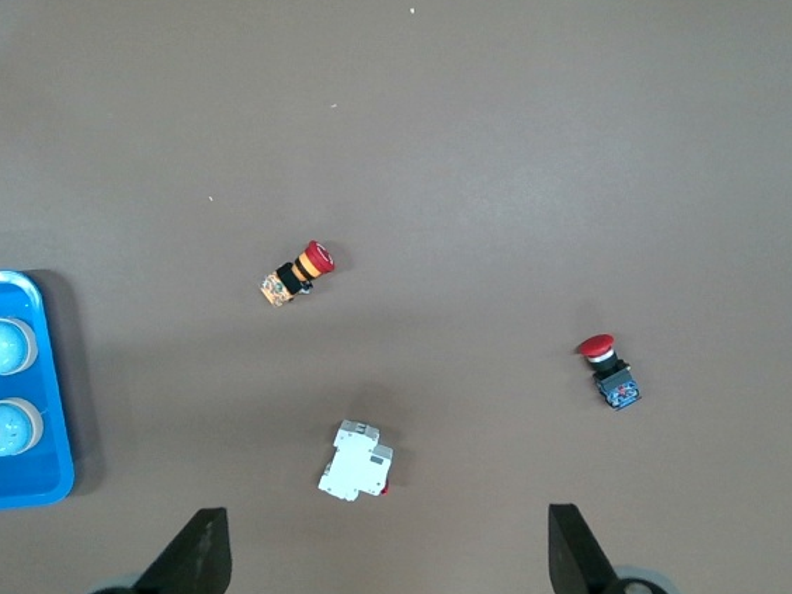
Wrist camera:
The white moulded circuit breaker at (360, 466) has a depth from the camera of 59 cm.
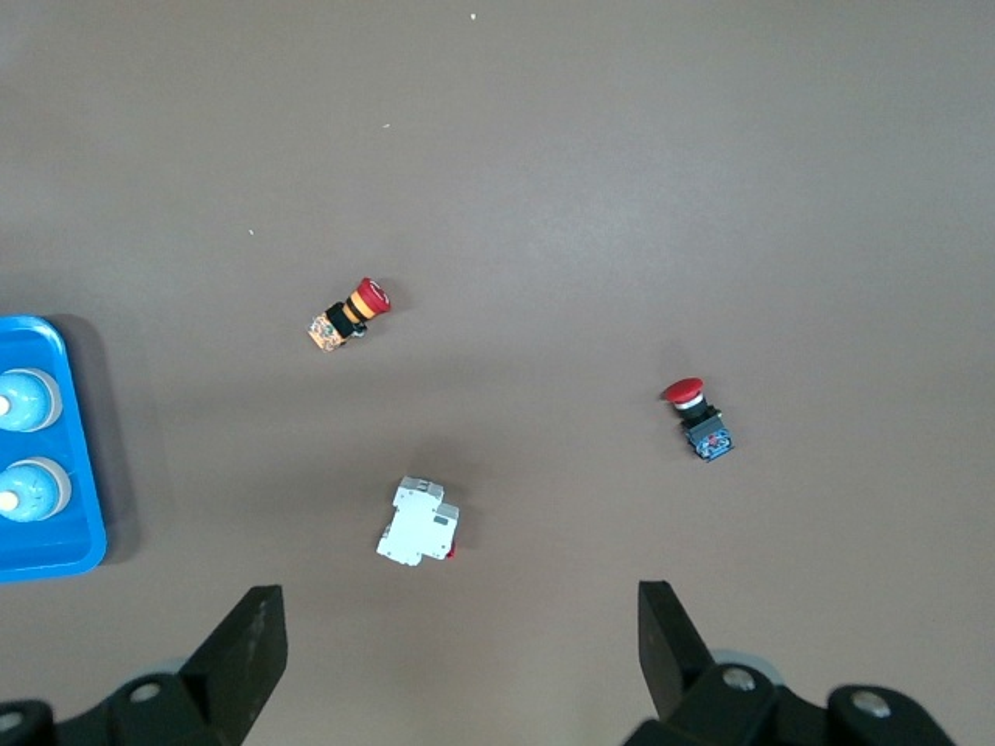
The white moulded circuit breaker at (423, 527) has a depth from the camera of 59 cm.
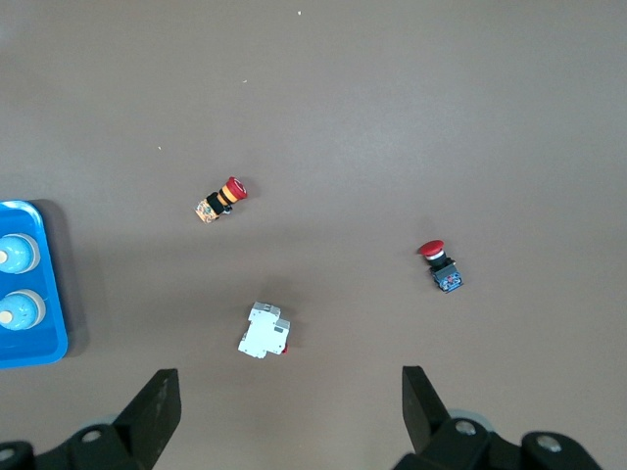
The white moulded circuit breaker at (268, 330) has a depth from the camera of 59 cm.
